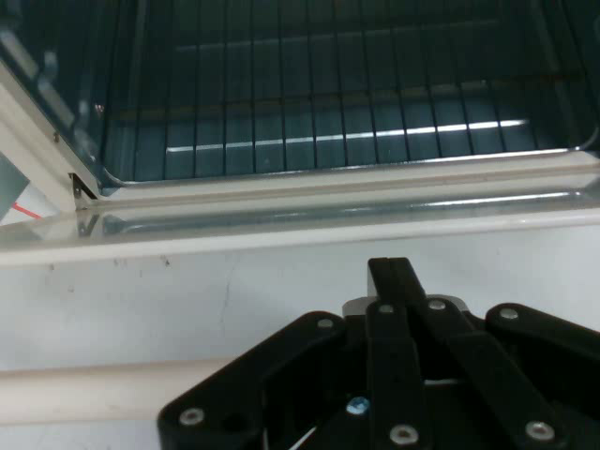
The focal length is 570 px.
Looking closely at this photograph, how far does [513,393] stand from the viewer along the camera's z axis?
104 mm

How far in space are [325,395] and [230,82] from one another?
373 mm

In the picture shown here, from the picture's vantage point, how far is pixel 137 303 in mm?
442

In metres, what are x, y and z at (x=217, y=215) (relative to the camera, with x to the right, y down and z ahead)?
(-0.061, -0.007, 0.411)

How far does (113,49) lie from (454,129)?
0.906 feet

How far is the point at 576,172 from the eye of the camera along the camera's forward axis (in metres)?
0.411

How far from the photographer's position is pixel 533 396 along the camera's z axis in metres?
0.103

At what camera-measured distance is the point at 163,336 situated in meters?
0.428

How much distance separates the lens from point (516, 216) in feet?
0.893

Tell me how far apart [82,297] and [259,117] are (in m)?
0.200

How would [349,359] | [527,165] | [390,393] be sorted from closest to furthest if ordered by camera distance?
[390,393], [349,359], [527,165]

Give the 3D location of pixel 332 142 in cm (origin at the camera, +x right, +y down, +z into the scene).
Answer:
(2.5, -6.5, 44.8)

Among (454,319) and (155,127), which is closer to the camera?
(454,319)

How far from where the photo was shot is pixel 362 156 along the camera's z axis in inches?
17.36

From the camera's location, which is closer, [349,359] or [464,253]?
[349,359]

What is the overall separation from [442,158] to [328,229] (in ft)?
0.604

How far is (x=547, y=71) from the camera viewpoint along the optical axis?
452mm

